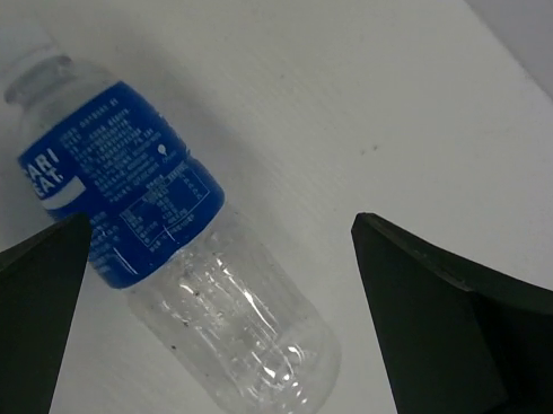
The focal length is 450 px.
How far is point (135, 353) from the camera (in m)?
0.23
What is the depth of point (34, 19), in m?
0.22
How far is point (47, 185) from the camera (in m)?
0.17
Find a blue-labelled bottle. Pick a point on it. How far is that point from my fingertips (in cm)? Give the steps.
Where the fingertips would meet: at (219, 226), depth ≈ 14.9 cm
Blue-labelled bottle: at (101, 156), depth ≈ 17.1 cm
Forward = object depth − fingertip depth = 17.1 − 14.9 = 2.2 cm
Right of the fingertips ≈ -4.6 cm
Down from the fingertips ≈ -2.3 cm
Straight-line distance = √(forward² + right² + down²) = √(2.2² + (-4.6)² + (-2.3)²) = 5.6 cm
